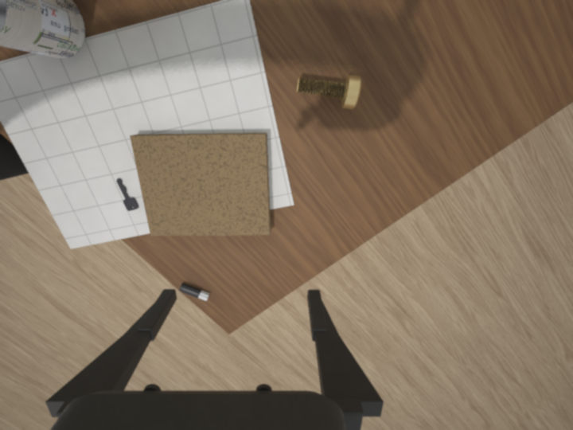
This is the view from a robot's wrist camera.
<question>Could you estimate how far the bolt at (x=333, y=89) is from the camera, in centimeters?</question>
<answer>About 34.3 cm.</answer>
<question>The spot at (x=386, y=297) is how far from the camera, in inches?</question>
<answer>Depth: 58.4 in.</answer>
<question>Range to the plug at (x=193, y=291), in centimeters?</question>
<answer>About 47.2 cm.</answer>
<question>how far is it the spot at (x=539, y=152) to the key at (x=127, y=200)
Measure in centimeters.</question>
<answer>Best guess: 155.3 cm.</answer>
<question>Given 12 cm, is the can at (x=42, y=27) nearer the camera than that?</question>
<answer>nope</answer>
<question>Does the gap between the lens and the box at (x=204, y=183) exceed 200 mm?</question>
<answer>yep</answer>
